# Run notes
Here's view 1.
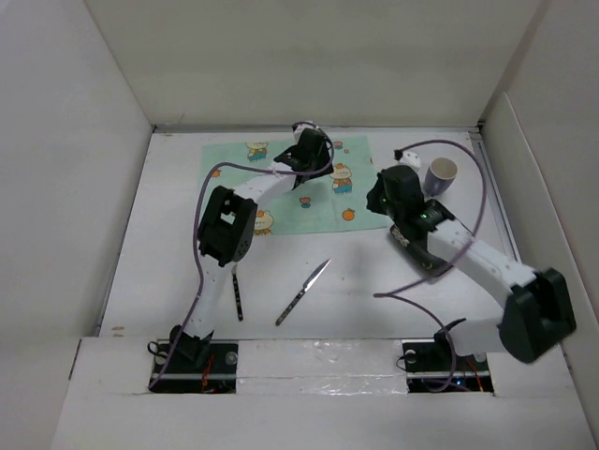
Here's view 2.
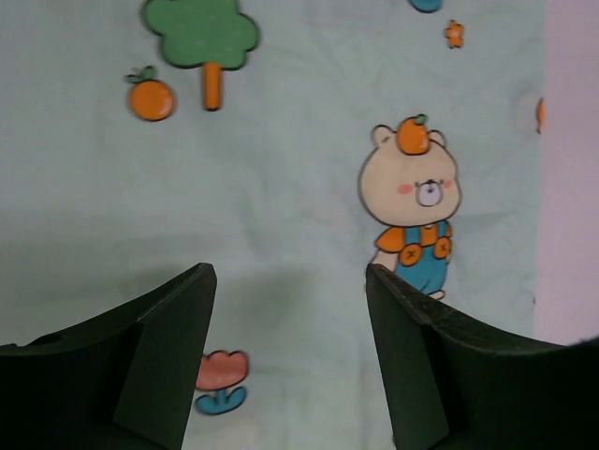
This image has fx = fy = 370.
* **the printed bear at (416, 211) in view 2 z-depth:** 9 inches
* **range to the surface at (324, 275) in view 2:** 8 inches
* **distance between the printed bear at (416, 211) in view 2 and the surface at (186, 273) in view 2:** 6 inches
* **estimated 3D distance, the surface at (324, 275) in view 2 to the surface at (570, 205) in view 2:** 8 inches
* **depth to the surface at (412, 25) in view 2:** 8 inches
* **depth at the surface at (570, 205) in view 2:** 11 inches
